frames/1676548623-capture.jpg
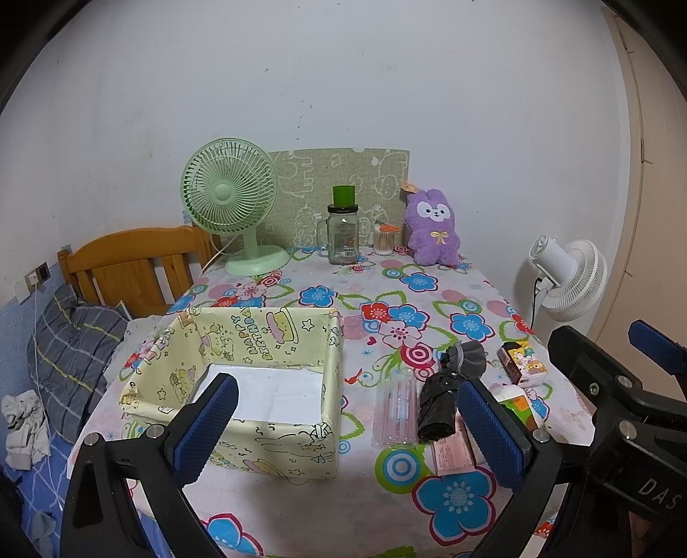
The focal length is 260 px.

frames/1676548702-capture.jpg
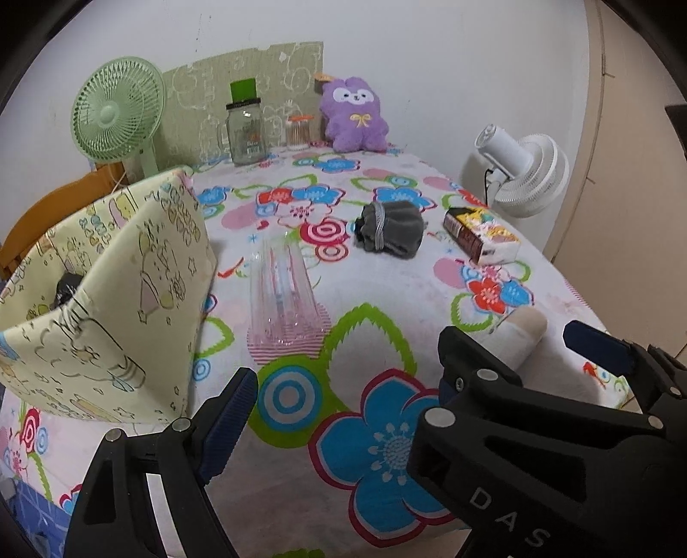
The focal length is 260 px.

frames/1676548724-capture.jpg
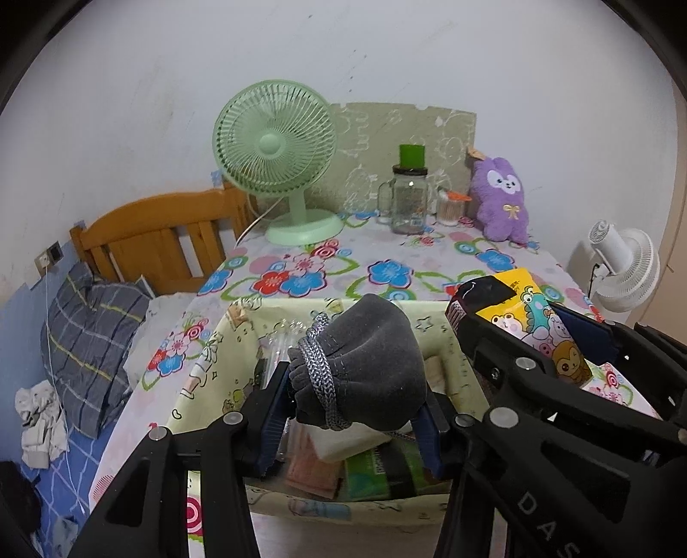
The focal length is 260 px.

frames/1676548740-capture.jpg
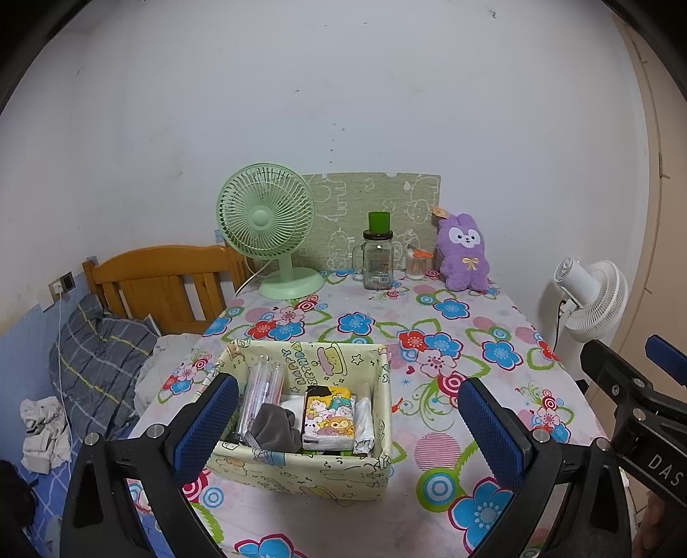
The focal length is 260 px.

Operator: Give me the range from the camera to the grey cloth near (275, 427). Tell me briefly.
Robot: About 8.7 in from the camera.
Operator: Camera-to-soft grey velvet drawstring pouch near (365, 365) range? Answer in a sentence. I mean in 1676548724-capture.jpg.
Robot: The camera is 3.7 in from the soft grey velvet drawstring pouch near (365, 365).
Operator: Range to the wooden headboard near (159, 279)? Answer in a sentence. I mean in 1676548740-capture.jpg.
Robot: It's roughly 31.5 in from the lens.
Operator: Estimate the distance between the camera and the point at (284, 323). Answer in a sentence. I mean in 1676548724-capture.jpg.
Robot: It's 8.7 in away.
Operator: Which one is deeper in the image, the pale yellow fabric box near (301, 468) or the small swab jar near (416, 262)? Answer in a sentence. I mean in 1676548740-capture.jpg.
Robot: The small swab jar, it's more distant.
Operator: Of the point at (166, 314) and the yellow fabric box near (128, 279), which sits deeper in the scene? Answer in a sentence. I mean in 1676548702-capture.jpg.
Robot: It's the point at (166, 314).
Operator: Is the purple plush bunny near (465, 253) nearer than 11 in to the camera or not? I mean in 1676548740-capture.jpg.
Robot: no
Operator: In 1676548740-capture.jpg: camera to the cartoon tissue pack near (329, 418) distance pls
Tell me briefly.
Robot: Roughly 9.6 in.
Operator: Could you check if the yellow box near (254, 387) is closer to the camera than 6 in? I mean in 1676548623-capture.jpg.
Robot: no
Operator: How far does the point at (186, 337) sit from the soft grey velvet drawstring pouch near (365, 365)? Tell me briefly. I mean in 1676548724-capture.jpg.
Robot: Just about 12.7 in.
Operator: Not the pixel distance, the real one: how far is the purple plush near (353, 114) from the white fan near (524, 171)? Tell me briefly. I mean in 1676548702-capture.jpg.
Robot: About 18.7 in, straight-line.
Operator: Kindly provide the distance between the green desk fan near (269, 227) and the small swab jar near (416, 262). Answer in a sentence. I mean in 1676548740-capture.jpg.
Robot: My estimate is 15.2 in.
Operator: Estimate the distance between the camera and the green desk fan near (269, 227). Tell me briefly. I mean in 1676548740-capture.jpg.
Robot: 20.1 in.
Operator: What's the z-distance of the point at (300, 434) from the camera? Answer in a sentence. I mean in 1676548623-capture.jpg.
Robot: The depth is 6.3 in.
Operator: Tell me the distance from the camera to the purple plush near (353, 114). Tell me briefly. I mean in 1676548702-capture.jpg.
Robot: Roughly 17.7 in from the viewpoint.
